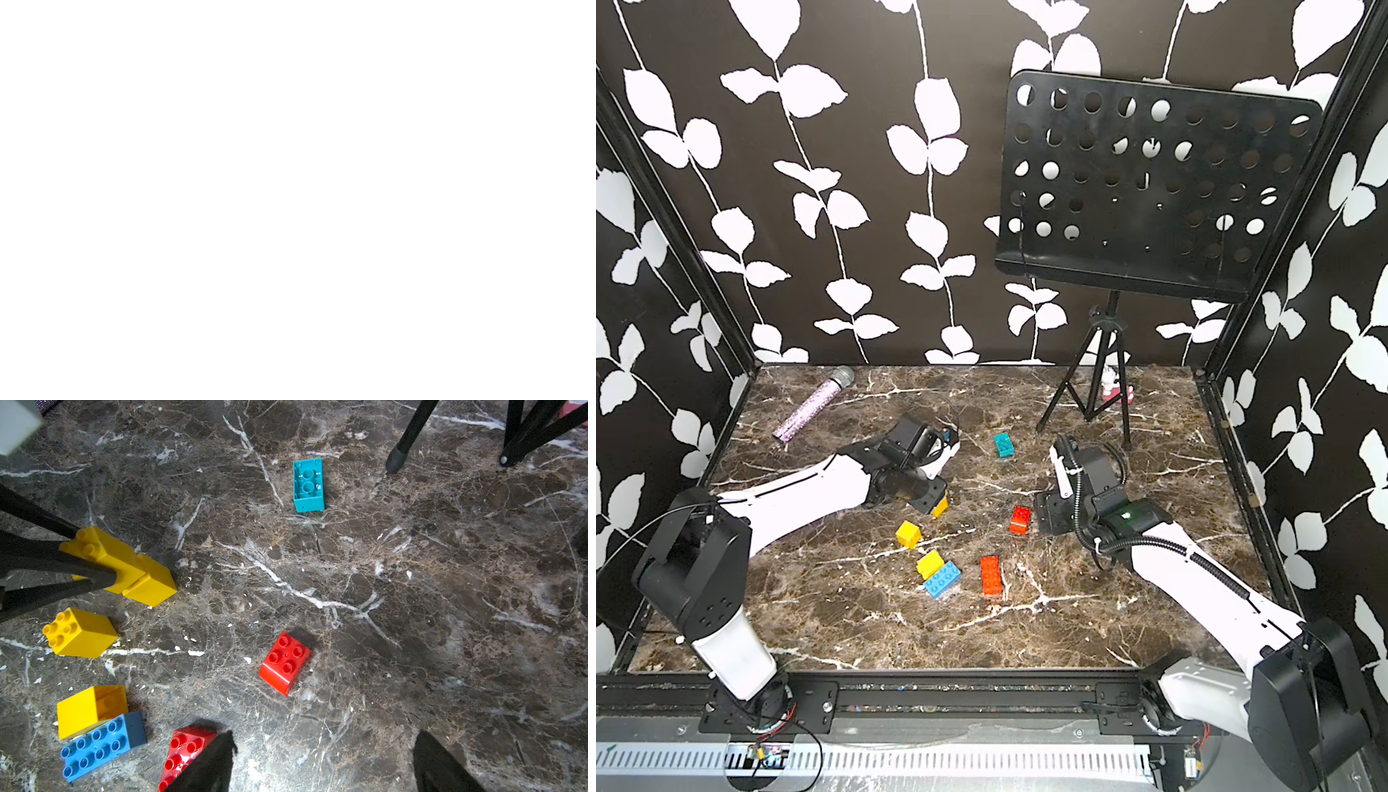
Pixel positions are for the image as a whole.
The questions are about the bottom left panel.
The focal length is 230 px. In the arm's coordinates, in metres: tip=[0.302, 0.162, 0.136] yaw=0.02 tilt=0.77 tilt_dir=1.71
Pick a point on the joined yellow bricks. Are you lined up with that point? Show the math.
Joined yellow bricks: at (142, 574)
Where the gripper would land, going straight down: (336, 714)
Offset right in the image ≈ -0.177 m
Offset up in the image ≈ 0.115 m
Image right, in the arm's axes = (cos(yaw), sin(yaw)) = (cos(0.02), sin(0.02)) = (1.000, 0.020)
Image up, in the arm's axes = (-sin(yaw), cos(yaw)) = (-0.020, 1.000)
Move = offset right × image right + offset up × image up = -0.177 × (1.000, 0.020) + 0.115 × (-0.020, 1.000) = (-0.179, 0.111) m
Goal = tip + move = (0.302, 0.162) + (-0.179, 0.111) = (0.123, 0.273) m
Distance to move = √((-0.179)² + 0.111²) = 0.211 m
Lined up (within 0.02 m)? 0.211 ≥ 0.02, so no
